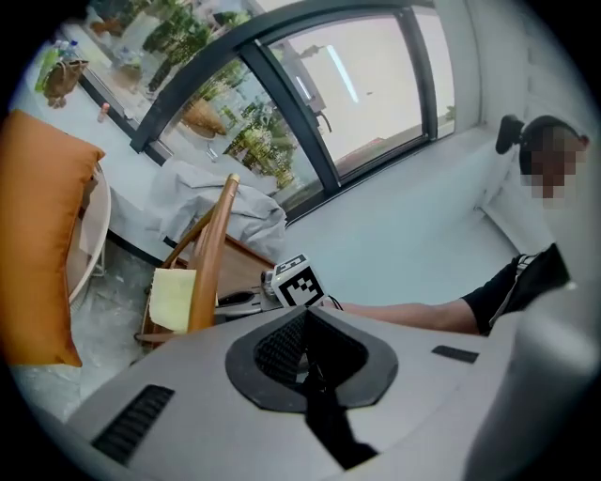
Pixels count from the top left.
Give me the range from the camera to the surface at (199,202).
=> Around 490 millimeters.
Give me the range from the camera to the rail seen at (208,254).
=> Around 162 millimeters.
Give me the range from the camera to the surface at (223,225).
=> Around 201 millimeters.
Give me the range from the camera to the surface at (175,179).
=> Around 469 millimeters.
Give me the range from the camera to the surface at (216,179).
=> Around 604 millimeters.
